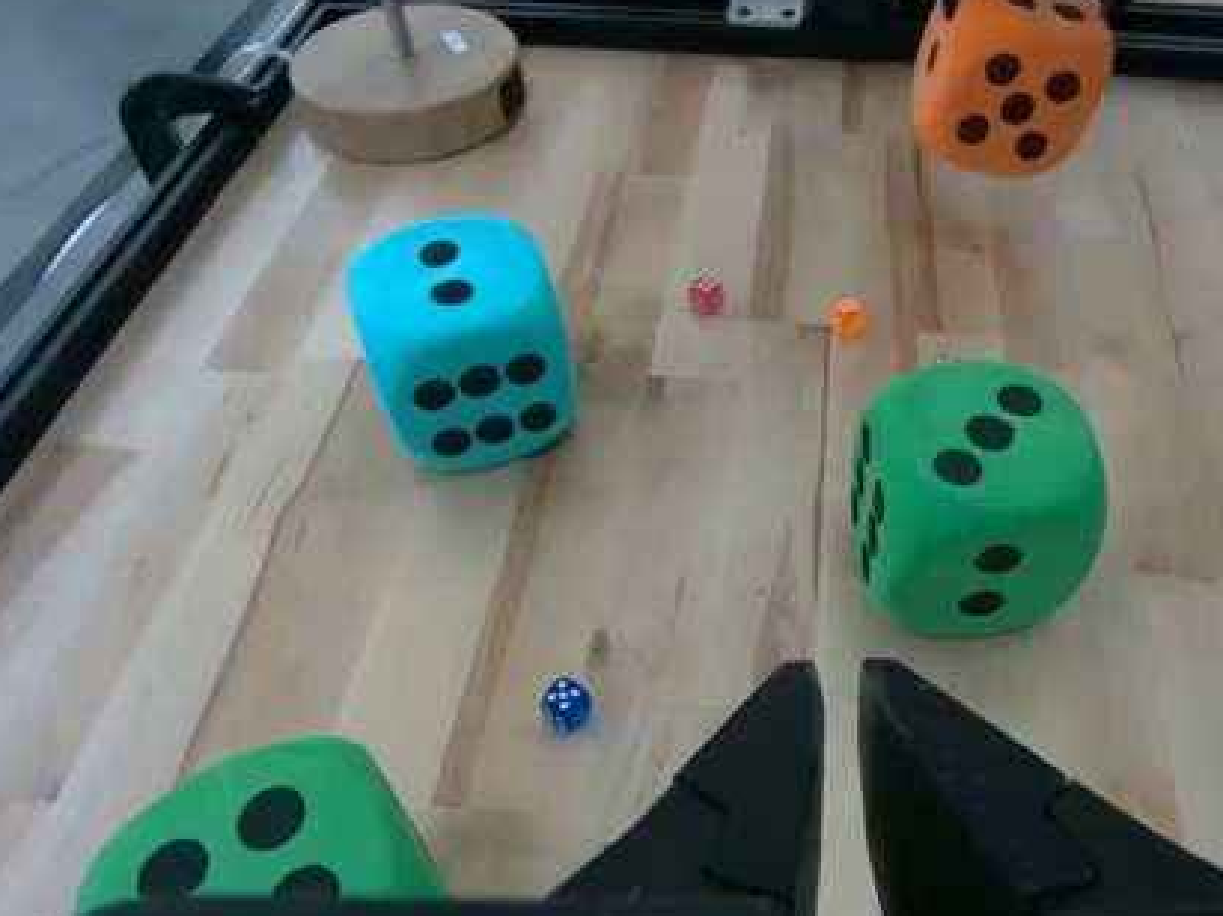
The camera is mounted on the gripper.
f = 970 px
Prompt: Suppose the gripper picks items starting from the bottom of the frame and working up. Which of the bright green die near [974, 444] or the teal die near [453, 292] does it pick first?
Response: The bright green die.

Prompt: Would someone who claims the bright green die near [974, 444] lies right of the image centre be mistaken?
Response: No.

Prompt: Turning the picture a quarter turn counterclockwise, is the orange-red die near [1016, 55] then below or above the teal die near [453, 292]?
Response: Above.

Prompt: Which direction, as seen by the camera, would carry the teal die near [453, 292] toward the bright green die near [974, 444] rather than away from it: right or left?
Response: Right.

